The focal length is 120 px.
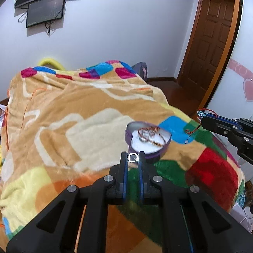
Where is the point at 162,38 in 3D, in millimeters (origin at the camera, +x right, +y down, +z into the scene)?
(501, -1284, 1338)

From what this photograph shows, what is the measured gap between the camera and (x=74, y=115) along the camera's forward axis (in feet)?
0.938

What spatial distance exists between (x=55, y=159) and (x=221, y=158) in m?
0.393

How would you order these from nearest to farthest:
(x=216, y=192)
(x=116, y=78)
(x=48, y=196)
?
(x=48, y=196) < (x=216, y=192) < (x=116, y=78)

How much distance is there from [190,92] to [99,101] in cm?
196.9

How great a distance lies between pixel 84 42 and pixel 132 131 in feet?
4.195

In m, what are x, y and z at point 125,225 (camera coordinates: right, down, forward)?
(-0.004, 0.137, 0.123)

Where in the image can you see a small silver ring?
[133,157]

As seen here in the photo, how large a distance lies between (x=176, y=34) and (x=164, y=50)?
1.157 feet

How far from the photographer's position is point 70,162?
0.208 metres

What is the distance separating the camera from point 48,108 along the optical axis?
0.944 feet

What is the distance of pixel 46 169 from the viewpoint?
0.506 feet

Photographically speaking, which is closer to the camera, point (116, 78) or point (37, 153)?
point (37, 153)

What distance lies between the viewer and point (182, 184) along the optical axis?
0.188 metres

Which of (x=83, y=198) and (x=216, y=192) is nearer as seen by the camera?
(x=83, y=198)

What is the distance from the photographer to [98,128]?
0.284 metres

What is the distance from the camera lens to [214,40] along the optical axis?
1021mm

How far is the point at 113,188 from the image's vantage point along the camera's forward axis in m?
0.074
